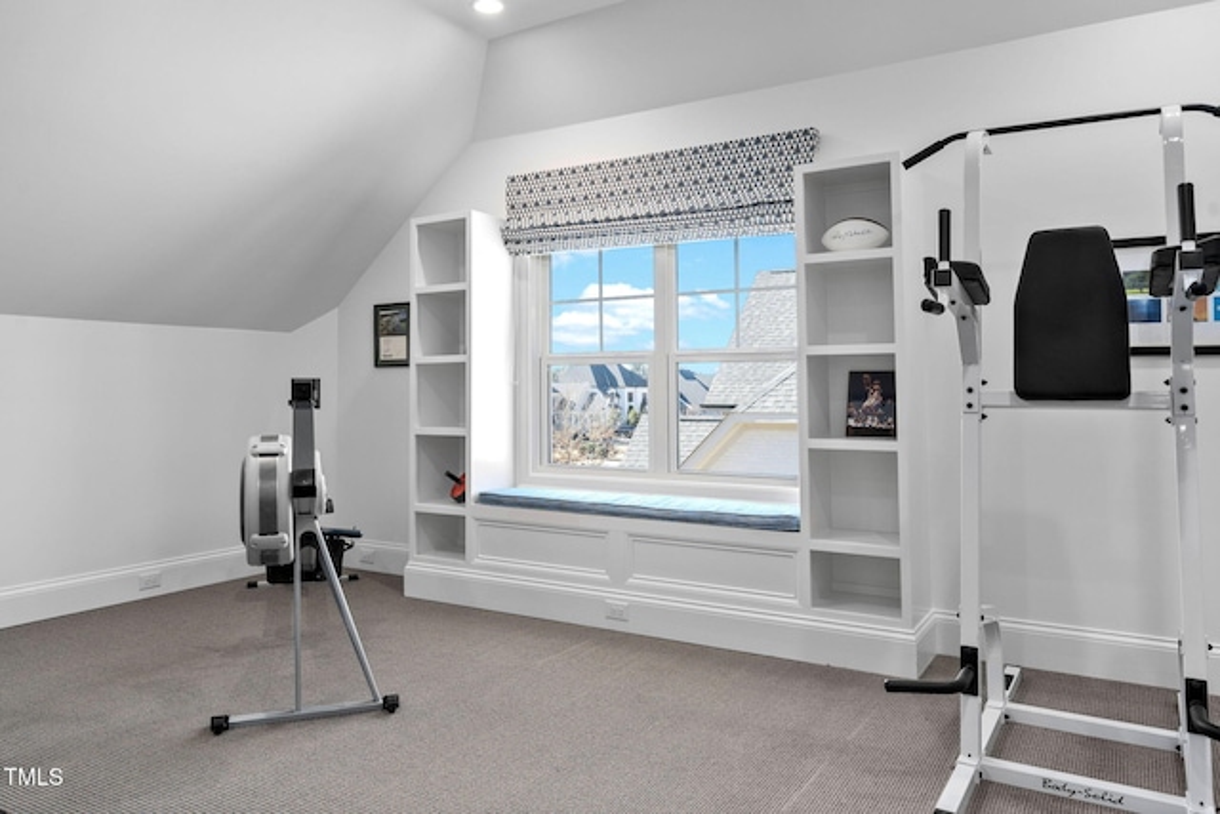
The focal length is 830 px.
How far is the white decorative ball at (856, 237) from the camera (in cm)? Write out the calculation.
Opposite edges: (821, 238), (890, 232)
Actual size ~ 30.2 cm
Size in the image = sqrt((890 - 821)**2 + (238 - 232)**2) = 69 px
Depth = focal length * actual size / size in the image = 830 * 30.2 / 69 = 363.3 cm
